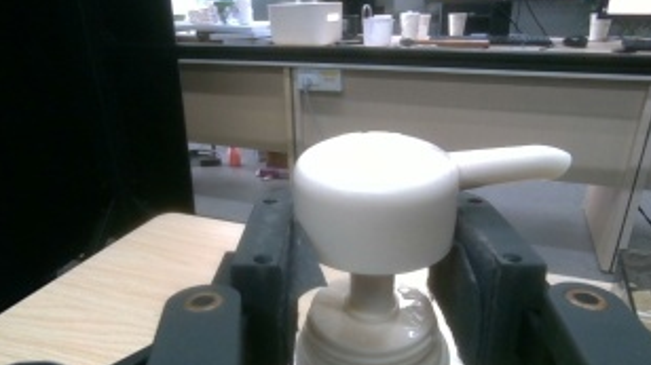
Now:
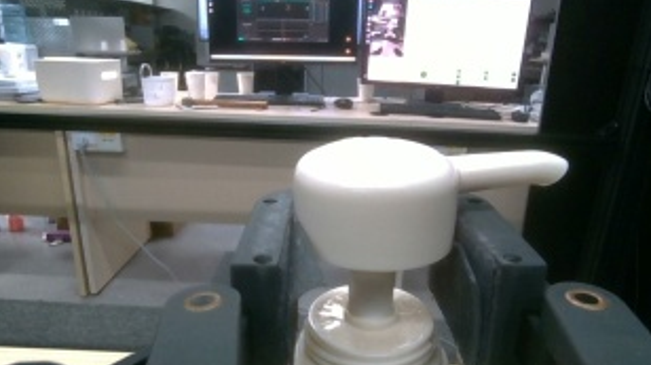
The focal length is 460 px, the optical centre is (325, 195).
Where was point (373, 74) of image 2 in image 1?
[615, 7]
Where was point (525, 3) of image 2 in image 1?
out of view
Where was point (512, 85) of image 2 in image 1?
out of view
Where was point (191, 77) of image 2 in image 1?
[406, 18]
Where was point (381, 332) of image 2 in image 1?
moved
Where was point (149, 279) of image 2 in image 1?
hidden
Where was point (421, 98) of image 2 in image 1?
out of view
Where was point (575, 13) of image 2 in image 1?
out of view
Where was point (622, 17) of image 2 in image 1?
out of view
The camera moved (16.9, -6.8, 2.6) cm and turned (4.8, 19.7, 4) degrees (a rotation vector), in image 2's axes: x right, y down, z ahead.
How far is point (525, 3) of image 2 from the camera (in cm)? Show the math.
Match in image 1: out of view, so can't triangulate
Depth by eye ≈ 168.1 cm
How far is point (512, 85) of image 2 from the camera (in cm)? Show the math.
Match in image 1: out of view, so can't triangulate
Depth by eye ≈ 179.0 cm
